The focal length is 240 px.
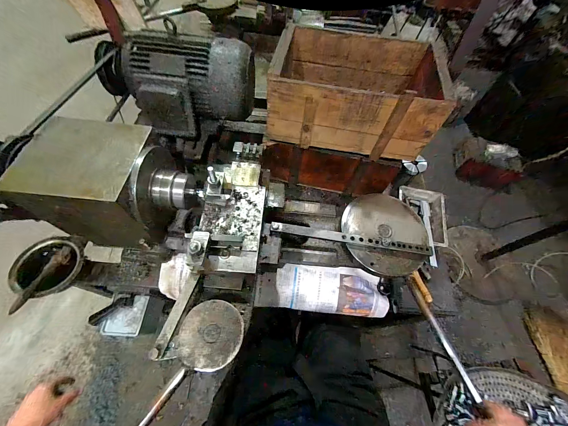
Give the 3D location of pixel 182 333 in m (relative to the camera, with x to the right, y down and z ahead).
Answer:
(-0.160, 0.190, 0.378)

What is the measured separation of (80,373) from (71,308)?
0.295 metres

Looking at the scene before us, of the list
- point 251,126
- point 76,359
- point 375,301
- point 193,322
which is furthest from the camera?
point 76,359

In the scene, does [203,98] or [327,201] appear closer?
[203,98]

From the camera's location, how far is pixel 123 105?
0.642m

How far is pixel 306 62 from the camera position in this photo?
630 millimetres

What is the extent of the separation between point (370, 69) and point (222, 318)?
669 mm

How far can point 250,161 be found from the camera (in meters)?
0.570

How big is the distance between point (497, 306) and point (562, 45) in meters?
1.496

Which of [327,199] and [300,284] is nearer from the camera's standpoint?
[300,284]

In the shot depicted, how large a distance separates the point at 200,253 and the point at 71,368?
1260 mm

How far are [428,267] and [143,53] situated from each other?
0.872 metres

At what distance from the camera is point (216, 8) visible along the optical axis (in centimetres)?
103.2

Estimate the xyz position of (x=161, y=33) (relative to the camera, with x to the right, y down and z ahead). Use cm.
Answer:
(-28.7, -42.0, 56.3)

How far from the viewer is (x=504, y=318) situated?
1.326 m

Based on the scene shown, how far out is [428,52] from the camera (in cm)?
55.4

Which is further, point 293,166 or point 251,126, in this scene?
point 251,126

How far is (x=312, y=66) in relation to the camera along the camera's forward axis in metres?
0.636

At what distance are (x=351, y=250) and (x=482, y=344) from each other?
1392 mm

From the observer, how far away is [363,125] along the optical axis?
0.508 m

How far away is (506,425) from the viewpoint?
36.1 centimetres

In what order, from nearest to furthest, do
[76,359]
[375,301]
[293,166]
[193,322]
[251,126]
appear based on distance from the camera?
[193,322] < [375,301] < [293,166] < [251,126] < [76,359]

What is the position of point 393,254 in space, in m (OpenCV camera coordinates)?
(0.228, 0.085, 0.498)
